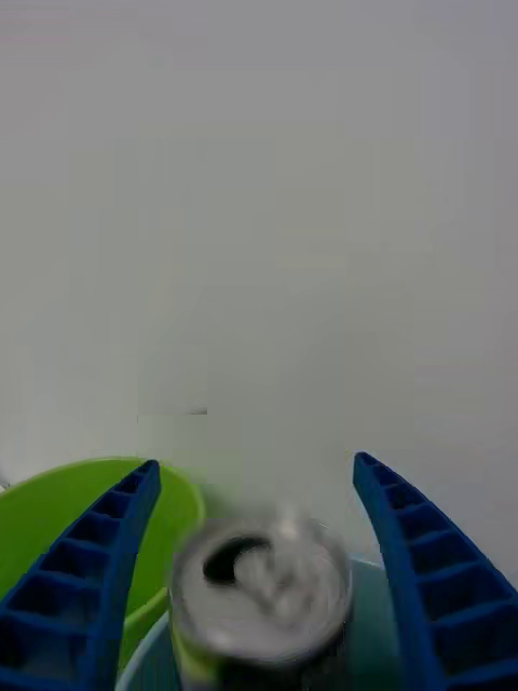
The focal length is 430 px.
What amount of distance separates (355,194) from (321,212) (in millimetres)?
20

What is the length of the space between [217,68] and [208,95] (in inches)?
0.53

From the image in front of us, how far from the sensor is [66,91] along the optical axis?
300 millimetres

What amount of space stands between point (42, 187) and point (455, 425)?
0.362 meters

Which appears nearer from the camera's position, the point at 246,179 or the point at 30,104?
the point at 246,179

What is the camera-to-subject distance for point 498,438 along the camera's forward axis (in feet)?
0.606

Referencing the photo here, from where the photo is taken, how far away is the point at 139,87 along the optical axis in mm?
255

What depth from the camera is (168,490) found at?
1.072ft

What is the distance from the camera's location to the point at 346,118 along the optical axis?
0.184 m

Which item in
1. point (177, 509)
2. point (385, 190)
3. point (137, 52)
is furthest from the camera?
point (177, 509)

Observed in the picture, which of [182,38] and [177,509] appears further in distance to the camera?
[177,509]

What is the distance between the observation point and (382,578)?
0.716 ft

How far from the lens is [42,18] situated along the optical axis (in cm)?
29.1

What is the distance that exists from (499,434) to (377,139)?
0.452ft

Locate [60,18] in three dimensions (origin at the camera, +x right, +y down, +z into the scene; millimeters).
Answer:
(-129, -220, 280)

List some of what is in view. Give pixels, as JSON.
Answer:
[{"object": "can", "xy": [262, 599]}]

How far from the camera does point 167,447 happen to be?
35.6 cm

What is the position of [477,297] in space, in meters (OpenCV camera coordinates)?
(0.091, -0.021, 0.173)
